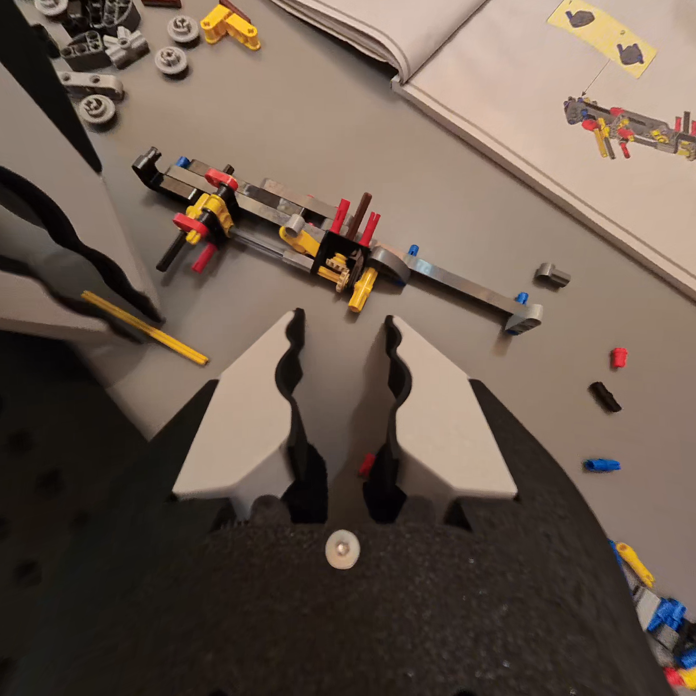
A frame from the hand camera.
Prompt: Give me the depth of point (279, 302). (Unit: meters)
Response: 0.155 m from the camera.

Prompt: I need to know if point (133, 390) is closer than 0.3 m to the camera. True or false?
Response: true

